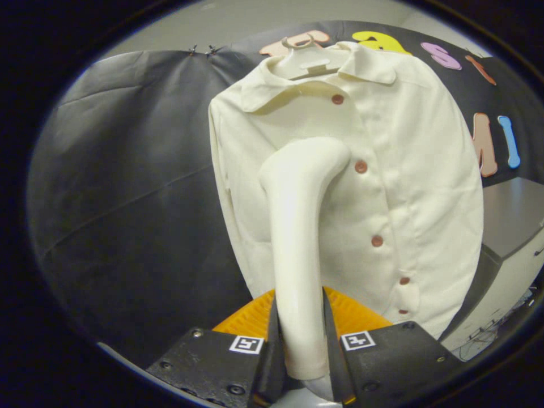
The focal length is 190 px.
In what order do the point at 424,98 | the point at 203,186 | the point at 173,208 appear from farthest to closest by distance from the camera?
the point at 203,186 > the point at 173,208 > the point at 424,98

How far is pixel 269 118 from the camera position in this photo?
221 mm

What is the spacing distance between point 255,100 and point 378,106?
15.9 centimetres

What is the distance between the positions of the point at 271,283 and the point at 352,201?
0.597 ft

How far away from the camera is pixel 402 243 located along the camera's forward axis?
179 millimetres

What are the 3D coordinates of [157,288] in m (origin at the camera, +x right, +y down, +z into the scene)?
(-0.262, 0.201, 0.306)

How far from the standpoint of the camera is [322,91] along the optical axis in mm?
181

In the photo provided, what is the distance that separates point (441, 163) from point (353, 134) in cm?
11.8

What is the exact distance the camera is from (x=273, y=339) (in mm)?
67

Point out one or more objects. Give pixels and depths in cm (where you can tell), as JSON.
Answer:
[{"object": "cream garment steamer", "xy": [298, 226]}, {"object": "pale hanger", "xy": [306, 62]}, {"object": "cream button-up shirt", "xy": [406, 187], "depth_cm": 17.2}, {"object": "grey cabinet", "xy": [519, 243]}]

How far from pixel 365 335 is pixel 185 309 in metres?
0.423

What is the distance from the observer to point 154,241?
33.8 centimetres

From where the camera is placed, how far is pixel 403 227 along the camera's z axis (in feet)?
0.584

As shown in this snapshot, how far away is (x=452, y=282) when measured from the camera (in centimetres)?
14.3

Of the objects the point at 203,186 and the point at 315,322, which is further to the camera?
the point at 203,186

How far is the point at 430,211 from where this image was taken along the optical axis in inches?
6.36

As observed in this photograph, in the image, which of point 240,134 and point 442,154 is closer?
point 442,154

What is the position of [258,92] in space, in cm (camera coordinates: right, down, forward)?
(-2.6, -17.3, 20.8)
